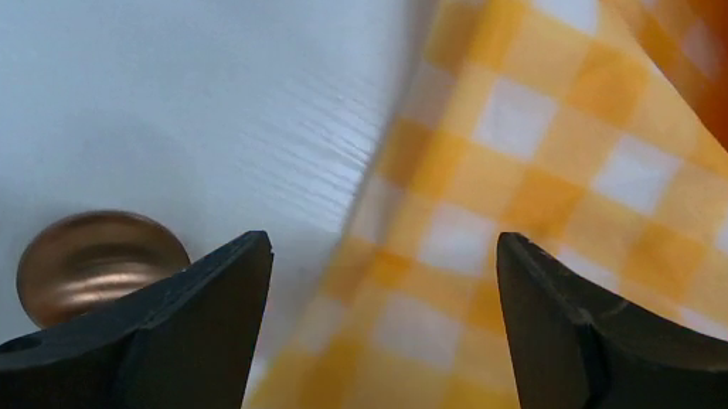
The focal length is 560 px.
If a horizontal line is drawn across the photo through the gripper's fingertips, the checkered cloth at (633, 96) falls above it.
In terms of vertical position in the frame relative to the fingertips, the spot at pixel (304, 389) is further down.
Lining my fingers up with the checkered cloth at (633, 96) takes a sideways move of 0.089 m right.
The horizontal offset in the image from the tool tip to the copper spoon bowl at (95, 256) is 0.085 m left.
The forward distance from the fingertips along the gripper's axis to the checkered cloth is 0.075 m.
